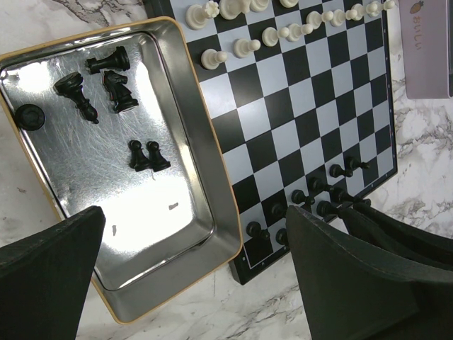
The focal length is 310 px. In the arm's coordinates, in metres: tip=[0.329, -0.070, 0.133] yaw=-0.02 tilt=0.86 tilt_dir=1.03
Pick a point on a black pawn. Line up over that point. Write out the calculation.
Black pawn: pixel (161, 163)
Spot straight below the gripper: (126, 177)
Offset right in the picture ≈ 0.025 m
Offset up in the picture ≈ 0.011 m
Picture right, in the arm's axes = (cos(yaw), sin(yaw)) = (cos(-0.02), sin(-0.02)) = (1.000, -0.020)
Picture up, in the arm's axes = (-sin(yaw), cos(yaw)) = (0.020, 1.000)
Move = offset right × picture right + offset up × picture up = 0.025 × (1.000, -0.020) + 0.011 × (0.020, 1.000) = (0.025, 0.010) m
Target = tip + move = (0.329, -0.070) + (0.025, 0.010) = (0.354, -0.060) m
Distance to move = √(0.025² + 0.010²) = 0.027 m
Lined up already (within 0.02 m)? 0.027 ≥ 0.02, so no
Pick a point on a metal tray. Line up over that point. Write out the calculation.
Metal tray: pixel (171, 237)
Spot straight below the gripper: (126, 177)
Offset right in the picture ≈ 0.039 m
Offset up in the picture ≈ -0.059 m
Picture right, in the arm's axes = (cos(yaw), sin(yaw)) = (cos(-0.02), sin(-0.02)) = (1.000, -0.020)
Picture up, in the arm's axes = (-sin(yaw), cos(yaw)) = (0.020, 1.000)
Move = offset right × picture right + offset up × picture up = 0.039 × (1.000, -0.020) + (-0.059) × (0.020, 1.000) = (0.038, -0.060) m
Target = tip + move = (0.329, -0.070) + (0.038, -0.060) = (0.367, -0.130) m
Distance to move = √(0.038² + (-0.060)²) = 0.071 m
Lined up already (within 0.02 m)? 0.071 ≥ 0.02, so no
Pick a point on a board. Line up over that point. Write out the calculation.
Board: pixel (299, 98)
Spot straight below the gripper: (126, 177)
Offset right in the picture ≈ 0.170 m
Offset up in the picture ≈ 0.068 m
Picture right, in the arm's axes = (cos(yaw), sin(yaw)) = (cos(-0.02), sin(-0.02)) = (1.000, -0.020)
Picture up, in the arm's axes = (-sin(yaw), cos(yaw)) = (0.020, 1.000)
Move = offset right × picture right + offset up × picture up = 0.170 × (1.000, -0.020) + 0.068 × (0.020, 1.000) = (0.171, 0.065) m
Target = tip + move = (0.329, -0.070) + (0.171, 0.065) = (0.500, -0.005) m
Distance to move = √(0.171² + 0.065²) = 0.183 m
Lined up already (within 0.02 m)? 0.183 ≥ 0.02, so no
